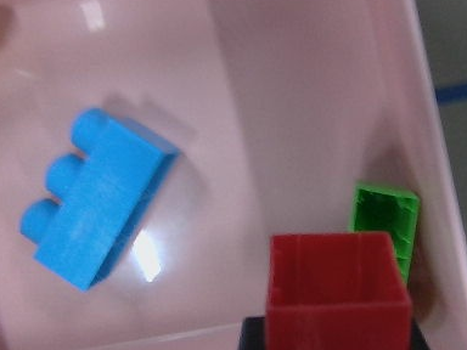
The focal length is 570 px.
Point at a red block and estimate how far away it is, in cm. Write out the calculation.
Pixel: (355, 311)
Opposite edges: (265, 335), (409, 335)
Size in pixels = 409 - 265 = 144 px
True size ≈ 3.1 cm
Distance = focal length * true size / size in pixels = 570 * 3.1 / 144 = 12.3 cm
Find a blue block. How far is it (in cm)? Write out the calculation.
Pixel: (105, 190)
Opposite edges: (51, 267), (135, 123)
Size in pixels = sqrt((135 - 51)^2 + (267 - 123)^2) = 167 px
True size ≈ 9.5 cm
Distance = focal length * true size / size in pixels = 570 * 9.5 / 167 = 32.4 cm
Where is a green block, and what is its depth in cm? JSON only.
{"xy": [383, 208], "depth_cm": 31.6}
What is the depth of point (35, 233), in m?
0.33
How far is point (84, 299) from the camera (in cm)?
35.9
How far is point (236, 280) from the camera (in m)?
0.35
